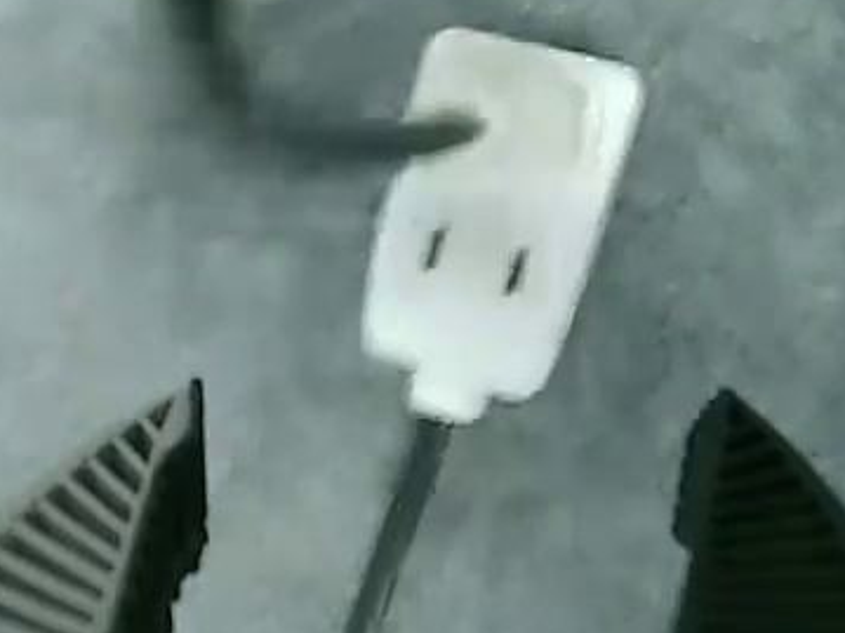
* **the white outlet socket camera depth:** 15 cm
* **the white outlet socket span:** 6 cm
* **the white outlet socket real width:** 3 cm
